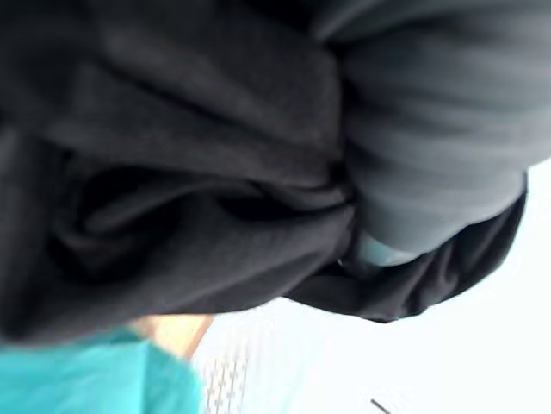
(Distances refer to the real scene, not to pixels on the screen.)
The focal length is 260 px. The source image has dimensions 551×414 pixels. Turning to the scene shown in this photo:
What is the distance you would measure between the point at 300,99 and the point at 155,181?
0.04m

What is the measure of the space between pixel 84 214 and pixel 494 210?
117mm

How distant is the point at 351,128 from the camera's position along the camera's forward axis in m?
0.07

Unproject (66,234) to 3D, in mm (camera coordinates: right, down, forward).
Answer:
(-56, 5, 67)

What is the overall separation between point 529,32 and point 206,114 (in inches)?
2.66

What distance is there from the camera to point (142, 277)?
0.07m

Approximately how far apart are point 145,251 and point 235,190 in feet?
0.10

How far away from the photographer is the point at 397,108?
6.4 centimetres

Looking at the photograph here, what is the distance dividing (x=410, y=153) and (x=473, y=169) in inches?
0.71

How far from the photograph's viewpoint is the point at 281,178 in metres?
0.07

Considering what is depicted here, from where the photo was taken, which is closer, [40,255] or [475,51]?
[475,51]

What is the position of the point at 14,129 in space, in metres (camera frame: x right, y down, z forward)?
(-0.052, -0.016, 0.050)

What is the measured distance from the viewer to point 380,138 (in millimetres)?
69

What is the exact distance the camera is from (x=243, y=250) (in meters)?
0.07

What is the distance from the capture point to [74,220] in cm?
6.7

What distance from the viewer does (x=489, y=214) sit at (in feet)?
0.27

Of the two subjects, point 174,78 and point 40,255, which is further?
point 40,255

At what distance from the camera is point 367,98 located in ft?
0.22

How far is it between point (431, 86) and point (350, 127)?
0.02 metres

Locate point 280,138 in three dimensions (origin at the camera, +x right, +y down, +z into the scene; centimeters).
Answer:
(-0.1, -2.0, 6.9)
